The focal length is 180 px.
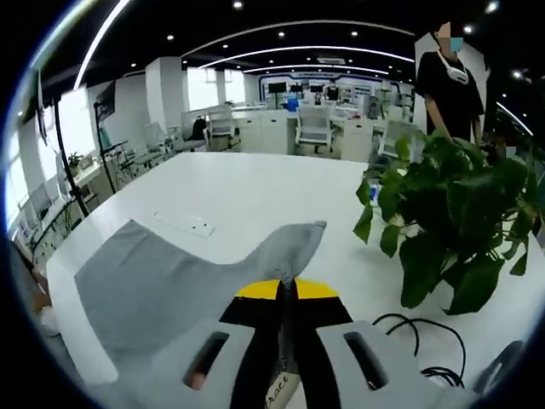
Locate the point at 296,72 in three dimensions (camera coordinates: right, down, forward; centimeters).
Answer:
(56.9, -474.0, 553.4)

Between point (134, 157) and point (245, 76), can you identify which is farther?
point (245, 76)

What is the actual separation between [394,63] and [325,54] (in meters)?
2.359

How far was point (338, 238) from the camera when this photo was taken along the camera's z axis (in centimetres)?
41.0

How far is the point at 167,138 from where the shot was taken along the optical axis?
302.5 centimetres

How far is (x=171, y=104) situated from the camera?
343.0 cm

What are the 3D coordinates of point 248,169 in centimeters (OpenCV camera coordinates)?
(-14.4, -12.4, 76.6)

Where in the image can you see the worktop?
(256, 192)

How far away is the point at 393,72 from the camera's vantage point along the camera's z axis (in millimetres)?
4134

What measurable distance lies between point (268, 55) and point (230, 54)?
1.442m

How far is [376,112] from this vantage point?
254.6 centimetres

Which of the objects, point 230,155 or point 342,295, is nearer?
point 342,295

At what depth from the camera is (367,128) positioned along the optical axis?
2084mm

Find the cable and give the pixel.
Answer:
(417, 336)

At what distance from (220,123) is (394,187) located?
9.597ft

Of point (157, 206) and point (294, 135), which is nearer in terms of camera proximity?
point (157, 206)

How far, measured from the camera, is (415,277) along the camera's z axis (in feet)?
0.568

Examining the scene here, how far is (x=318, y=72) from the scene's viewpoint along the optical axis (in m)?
5.365

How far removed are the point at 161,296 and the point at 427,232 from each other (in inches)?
18.76

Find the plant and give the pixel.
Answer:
[451, 230]
